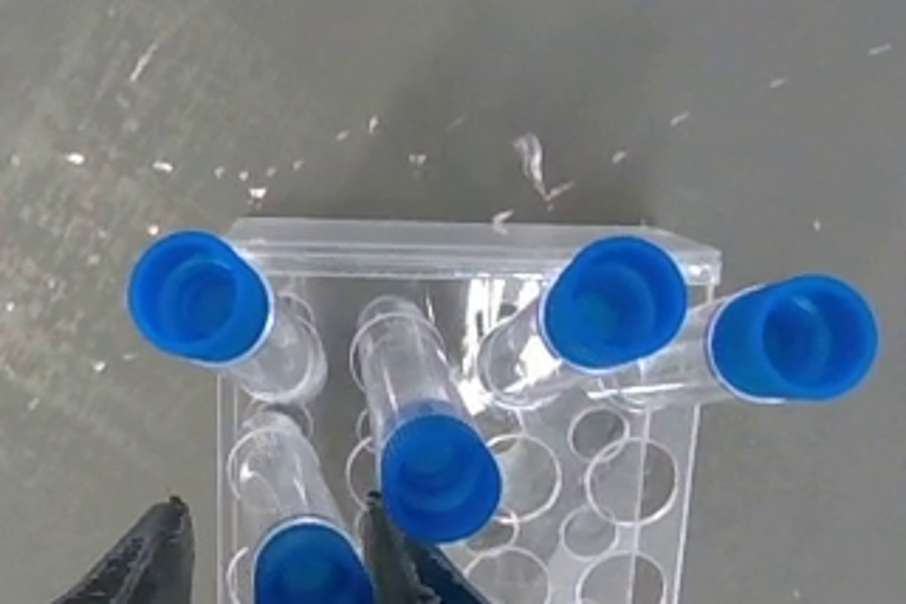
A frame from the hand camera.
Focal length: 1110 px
Can I get the width of the blue cap at pixel x=797, y=340?
1.6 centimeters.
I'm wondering how far the blue cap at pixel x=797, y=340 is from the blue-capped tube at pixel x=616, y=306.
a) 1.8 centimeters b) 3.6 centimeters c) 7.4 centimeters
a
